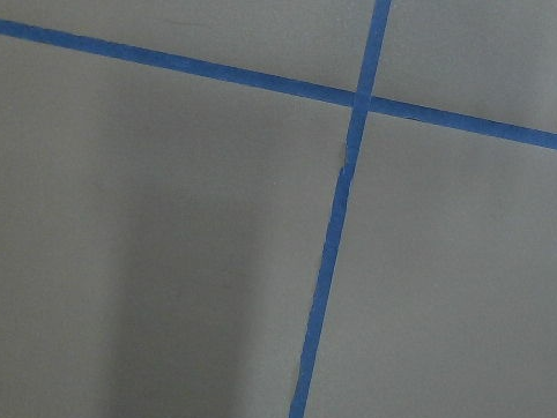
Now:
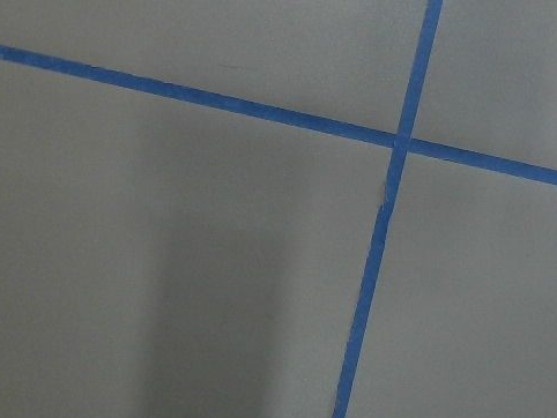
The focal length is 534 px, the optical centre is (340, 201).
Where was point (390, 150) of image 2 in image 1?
[349, 110]
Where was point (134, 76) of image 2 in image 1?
[75, 36]
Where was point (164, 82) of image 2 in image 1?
[108, 41]
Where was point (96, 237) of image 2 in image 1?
[41, 208]
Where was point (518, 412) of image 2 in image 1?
[487, 378]
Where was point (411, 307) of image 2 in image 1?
[376, 273]
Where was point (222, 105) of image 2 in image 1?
[170, 65]
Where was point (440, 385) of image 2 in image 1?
[407, 352]
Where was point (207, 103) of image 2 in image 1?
[154, 63]
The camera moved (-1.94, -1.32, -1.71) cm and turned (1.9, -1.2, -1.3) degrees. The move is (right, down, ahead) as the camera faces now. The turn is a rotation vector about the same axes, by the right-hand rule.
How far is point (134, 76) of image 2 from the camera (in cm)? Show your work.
In image 1: (75, 36)
Lens distortion: small
With the camera's turn undone = (75, 36) rotated by (-1.9, 1.2, 1.3) degrees = (95, 51)
Parallax in x = 95 - 134 = -39 px
Pixels from centre = 95 - 340 = -245 px
Depth = (focal length * move right - pixels from centre * move ahead) / parallax = (534 * (-1.94) - (-245) * (-1.71)) / (-39) = (-1035.96 - 418.95) / (-39) = -1454.91 / (-39) = 37.3 cm
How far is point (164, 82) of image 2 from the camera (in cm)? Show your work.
In image 1: (108, 41)
Lens distortion: small
With the camera's turn undone = (108, 41) rotated by (-1.9, 1.2, 1.3) degrees = (127, 56)
Parallax in x = 127 - 164 = -37 px
Pixels from centre = 127 - 340 = -213 px
Depth = (focal length * move right - pixels from centre * move ahead) / parallax = (534 * (-1.94) - (-213) * (-1.71)) / (-37) = (-1035.96 - 364.23) / (-37) = -1400.19 / (-37) = 37.8 cm
